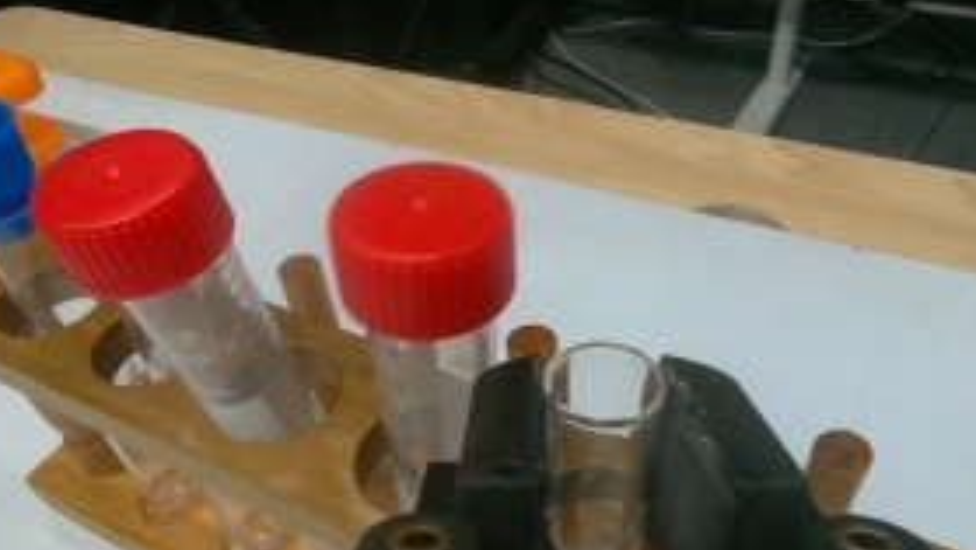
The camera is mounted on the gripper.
Operator: How much jaw opening does the red cap @ [418, 218] require? I need it in cm. Number only.
Robot: 1.9
Operator: How far into the scene is the red cap @ [418, 218], counting from the camera? I need it in cm. Number only.
Robot: 8.1
